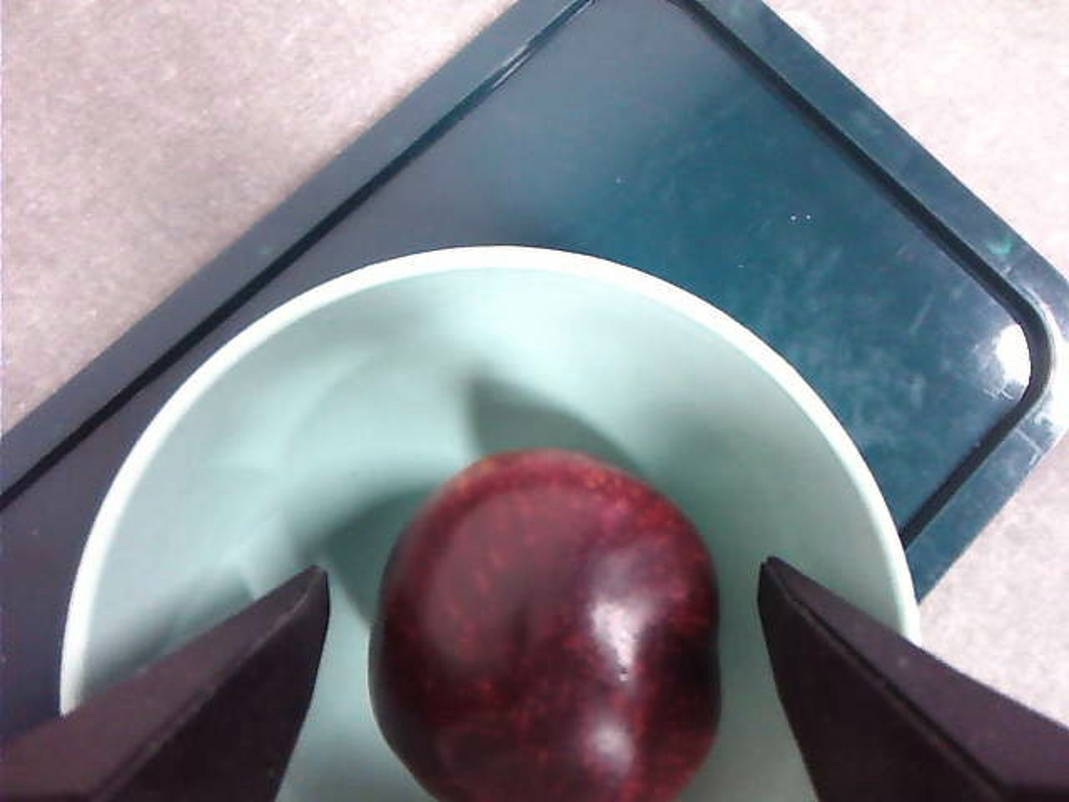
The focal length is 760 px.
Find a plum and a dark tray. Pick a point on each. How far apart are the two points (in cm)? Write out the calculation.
Plum: at (550, 627), depth ≈ 10.6 cm
Dark tray: at (802, 219), depth ≈ 18.3 cm
Offset across the image ≈ 9.7 cm
Depth offset = 18.3 - 10.6 = 7.7 cm
Straight-line distance = √(offset across the image² + depth offset²) = √(9.7² + 7.7²) = 12.4 cm
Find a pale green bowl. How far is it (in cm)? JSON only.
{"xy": [253, 453], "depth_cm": 13.2}
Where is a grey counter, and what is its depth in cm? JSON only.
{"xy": [152, 136], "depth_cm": 18.3}
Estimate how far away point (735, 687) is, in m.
0.136
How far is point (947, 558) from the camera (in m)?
0.167
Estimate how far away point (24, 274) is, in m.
0.175
